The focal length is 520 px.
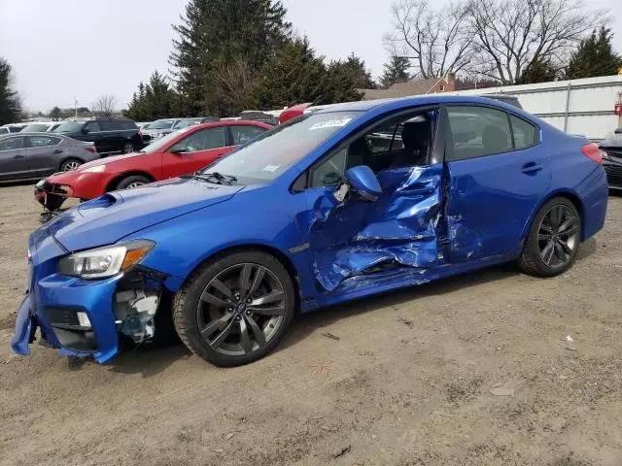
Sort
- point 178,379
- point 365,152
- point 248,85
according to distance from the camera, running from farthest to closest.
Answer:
1. point 248,85
2. point 365,152
3. point 178,379

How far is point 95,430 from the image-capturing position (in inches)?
107

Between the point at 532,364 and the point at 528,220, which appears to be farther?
the point at 528,220

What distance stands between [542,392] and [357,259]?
144 cm

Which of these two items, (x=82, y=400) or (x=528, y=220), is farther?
(x=528, y=220)

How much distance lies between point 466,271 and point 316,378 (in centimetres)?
174

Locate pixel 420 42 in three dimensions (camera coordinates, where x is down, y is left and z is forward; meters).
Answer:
(-23.24, -13.31, 63.66)

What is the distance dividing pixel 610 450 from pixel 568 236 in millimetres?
2674

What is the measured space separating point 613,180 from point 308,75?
27694 millimetres

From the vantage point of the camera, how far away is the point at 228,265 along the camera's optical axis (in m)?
3.12

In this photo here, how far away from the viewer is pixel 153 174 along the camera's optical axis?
27.1ft

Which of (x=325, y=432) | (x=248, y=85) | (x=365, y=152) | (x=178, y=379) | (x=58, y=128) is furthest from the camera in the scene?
(x=248, y=85)

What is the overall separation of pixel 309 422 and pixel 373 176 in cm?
163

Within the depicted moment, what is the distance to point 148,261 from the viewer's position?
9.55ft

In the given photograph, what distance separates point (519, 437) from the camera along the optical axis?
8.27 feet

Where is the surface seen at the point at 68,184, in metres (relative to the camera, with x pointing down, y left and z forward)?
(-0.72, 3.65, 7.87)

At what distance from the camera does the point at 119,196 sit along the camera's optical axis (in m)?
3.73

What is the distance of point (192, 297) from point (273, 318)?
586 mm

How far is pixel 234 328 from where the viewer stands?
3.22 meters

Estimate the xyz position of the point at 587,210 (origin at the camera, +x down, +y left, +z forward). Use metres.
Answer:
(-0.21, -2.51, 4.75)

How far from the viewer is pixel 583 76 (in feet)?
104

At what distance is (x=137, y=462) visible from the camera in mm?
2459

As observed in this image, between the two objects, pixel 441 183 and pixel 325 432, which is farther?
pixel 441 183
